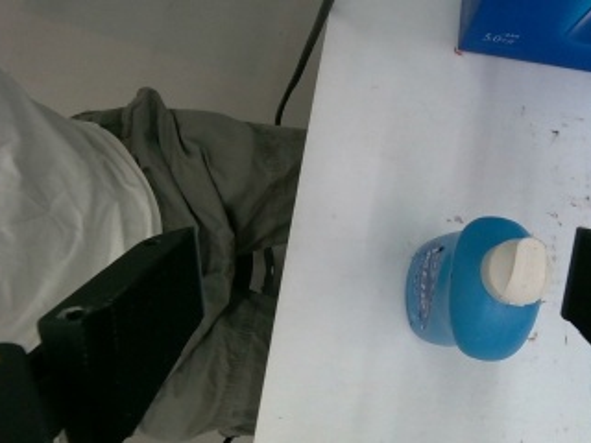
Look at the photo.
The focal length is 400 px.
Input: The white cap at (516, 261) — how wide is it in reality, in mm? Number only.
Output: 30
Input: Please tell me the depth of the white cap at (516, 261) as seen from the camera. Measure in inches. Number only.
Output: 7.6
